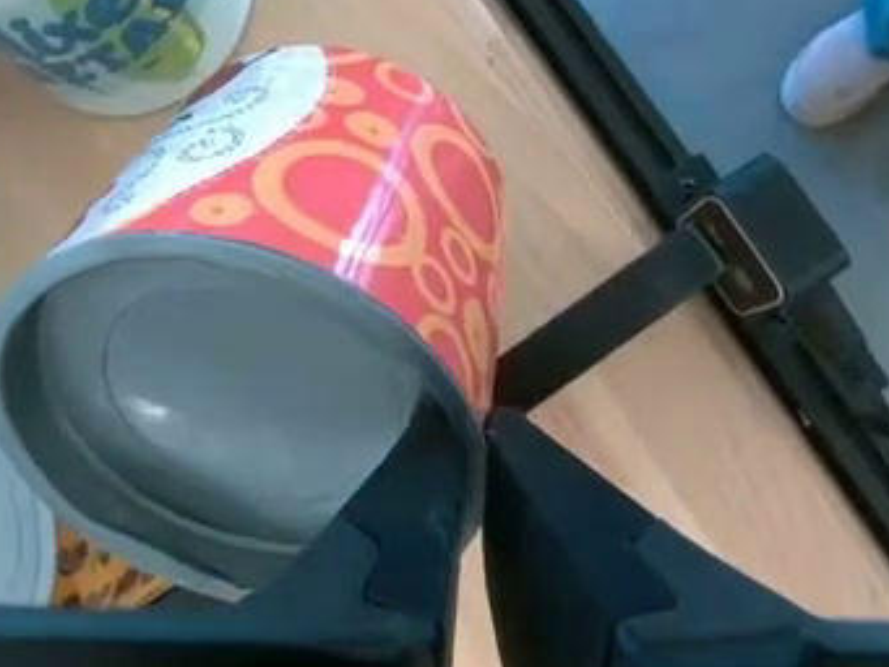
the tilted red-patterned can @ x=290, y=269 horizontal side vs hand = left
